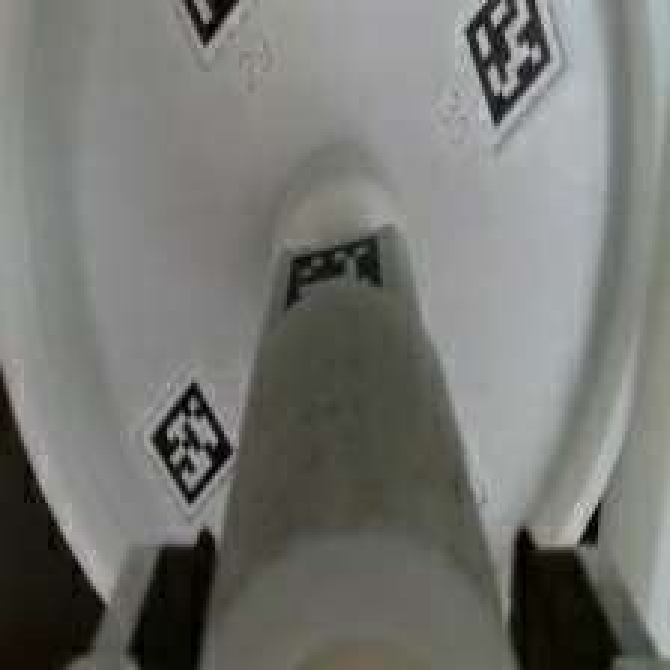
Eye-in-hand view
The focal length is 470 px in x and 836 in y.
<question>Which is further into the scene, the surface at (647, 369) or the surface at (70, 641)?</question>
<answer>surface at (70, 641)</answer>
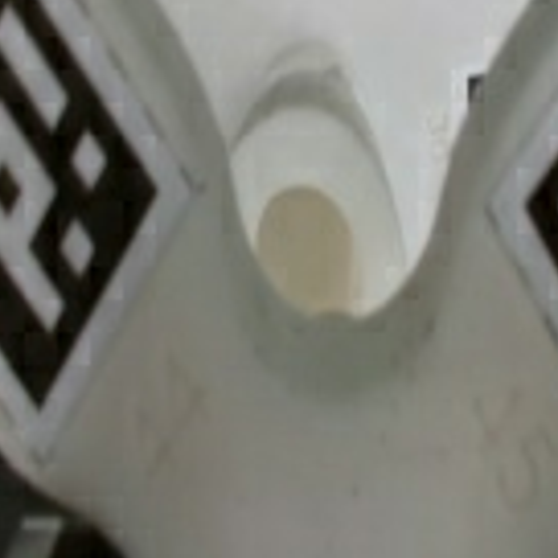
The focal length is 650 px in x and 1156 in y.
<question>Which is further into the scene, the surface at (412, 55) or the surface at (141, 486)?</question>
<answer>surface at (412, 55)</answer>
